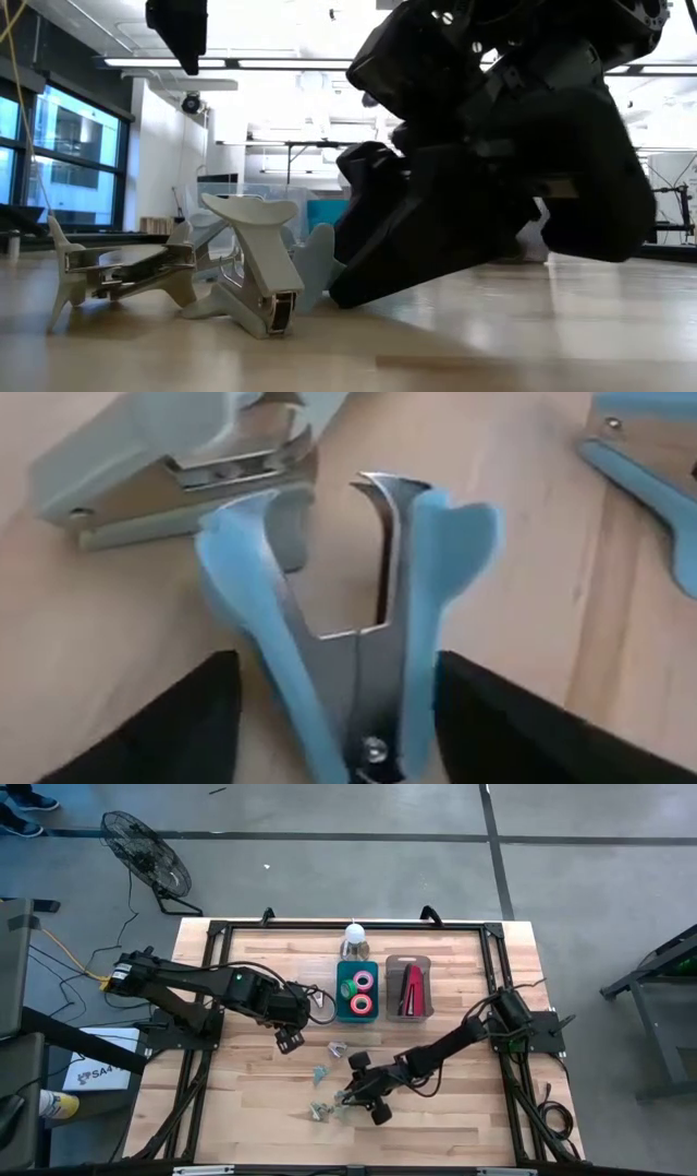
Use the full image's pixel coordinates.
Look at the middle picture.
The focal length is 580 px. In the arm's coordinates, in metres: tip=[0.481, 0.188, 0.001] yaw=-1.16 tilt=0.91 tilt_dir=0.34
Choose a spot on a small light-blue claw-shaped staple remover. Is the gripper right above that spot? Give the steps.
Small light-blue claw-shaped staple remover: pixel (353, 639)
Going straight down, the gripper lands at: (344, 671)
Offset right in the picture ≈ -0.001 m
Offset up in the picture ≈ 0.000 m
Picture right, in the arm's axes = (cos(yaw), sin(yaw)) = (cos(-1.16), sin(-1.16)) = (0.399, -0.917)
Picture up, in the arm's axes = (-sin(yaw), cos(yaw)) = (0.917, 0.399)
Move = offset right · picture right + offset up · picture up = -0.001 · (0.399, -0.917) + 0.000 · (0.917, 0.399) = (0.000, 0.001) m
New position = tip + move = (0.481, 0.188) + (0.000, 0.001) = (0.481, 0.189) m
Distance to move = √(0.000² + 0.001²) = 0.001 m
Lined up (within 0.02 m)? 0.001 < 0.02, so yes
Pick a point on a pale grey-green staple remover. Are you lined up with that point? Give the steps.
Pale grey-green staple remover: pixel (214, 421)
Going straight down, the gripper lands at: (344, 671)
Offset right in the picture ≈ -0.025 m
Offset up in the picture ≈ 0.021 m
Picture right, in the arm's axes = (cos(yaw), sin(yaw)) = (cos(-1.16), sin(-1.16)) = (0.399, -0.917)
Picture up, in the arm's axes = (-sin(yaw), cos(yaw)) = (0.917, 0.399)
Move = offset right · picture right + offset up · picture up = -0.025 · (0.399, -0.917) + 0.021 · (0.917, 0.399) = (0.009, 0.031) m
New position = tip + move = (0.481, 0.188) + (0.009, 0.031) = (0.490, 0.219) m
Distance to move = √(0.009² + 0.031²) = 0.032 m
Lined up (within 0.02 m)? 0.032 ≥ 0.02, so no
